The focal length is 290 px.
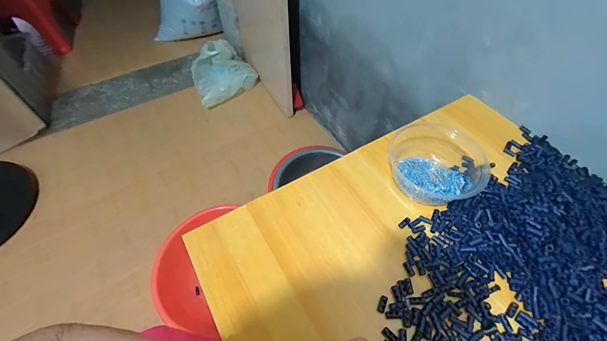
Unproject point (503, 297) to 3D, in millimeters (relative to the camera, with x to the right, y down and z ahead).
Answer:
(242, 154, 346)

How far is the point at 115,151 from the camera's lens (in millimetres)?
1138

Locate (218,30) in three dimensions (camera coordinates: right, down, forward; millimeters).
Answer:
(-465, -767, 1563)

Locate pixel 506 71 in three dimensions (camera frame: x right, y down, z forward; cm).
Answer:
(35.3, -17.1, 49.6)

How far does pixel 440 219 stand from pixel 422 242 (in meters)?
0.047

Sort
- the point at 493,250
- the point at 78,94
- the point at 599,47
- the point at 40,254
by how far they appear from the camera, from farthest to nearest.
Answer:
1. the point at 78,94
2. the point at 40,254
3. the point at 599,47
4. the point at 493,250

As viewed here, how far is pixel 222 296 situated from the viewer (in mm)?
340

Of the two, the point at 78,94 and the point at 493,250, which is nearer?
the point at 493,250

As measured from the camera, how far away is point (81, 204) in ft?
3.305

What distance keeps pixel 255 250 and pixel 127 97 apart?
123.8cm

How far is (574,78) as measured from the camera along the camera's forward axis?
0.438 meters

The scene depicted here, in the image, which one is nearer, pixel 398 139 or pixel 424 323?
pixel 424 323

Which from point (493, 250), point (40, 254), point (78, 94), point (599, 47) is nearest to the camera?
point (493, 250)

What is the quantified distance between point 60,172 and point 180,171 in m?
0.446

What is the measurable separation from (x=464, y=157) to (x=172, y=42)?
5.076ft

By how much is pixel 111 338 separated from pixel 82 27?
1.692 meters

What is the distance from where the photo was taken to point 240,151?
118.8 cm

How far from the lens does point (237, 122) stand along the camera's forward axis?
1234mm

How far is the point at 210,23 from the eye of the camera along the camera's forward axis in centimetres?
147.8

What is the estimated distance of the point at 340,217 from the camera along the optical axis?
1.321 feet

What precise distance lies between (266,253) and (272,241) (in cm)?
1.7

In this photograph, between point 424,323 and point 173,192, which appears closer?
point 424,323

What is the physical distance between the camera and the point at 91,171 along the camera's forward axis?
1094mm
